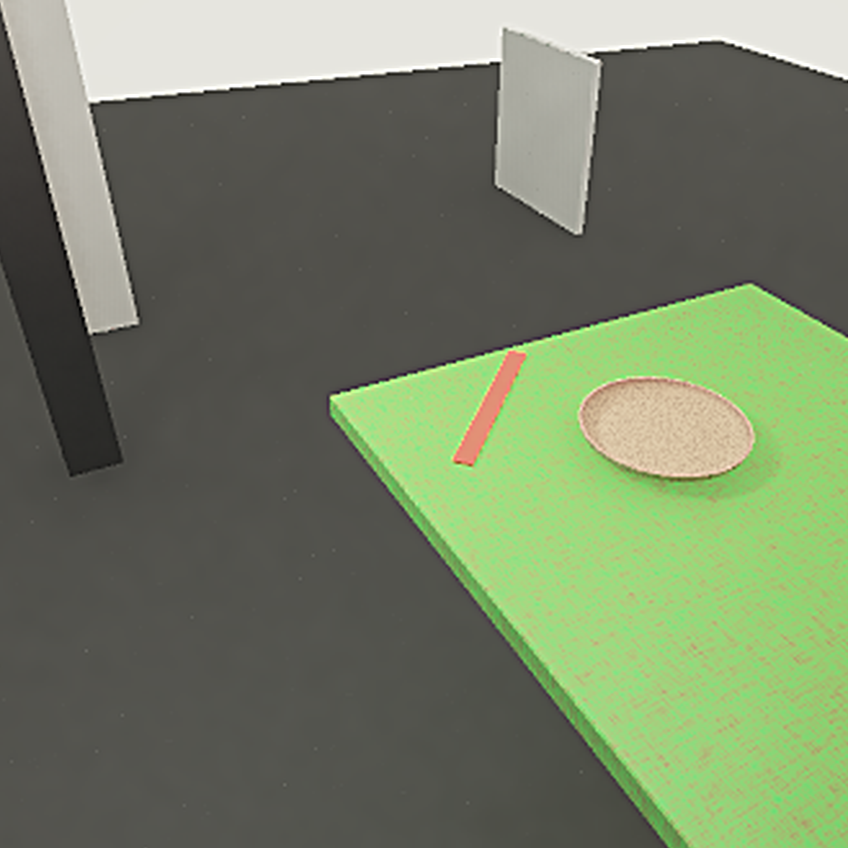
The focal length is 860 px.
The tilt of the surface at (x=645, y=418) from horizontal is 0°.
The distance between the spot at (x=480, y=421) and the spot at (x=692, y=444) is 24.7 cm.
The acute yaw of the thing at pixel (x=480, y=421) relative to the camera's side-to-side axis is 71°.
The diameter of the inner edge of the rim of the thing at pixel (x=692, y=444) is 19.4 cm.
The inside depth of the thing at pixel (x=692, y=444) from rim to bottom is 1.9 cm.
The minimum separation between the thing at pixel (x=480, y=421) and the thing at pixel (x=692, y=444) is 9.7 cm.
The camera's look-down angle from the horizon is 35°.
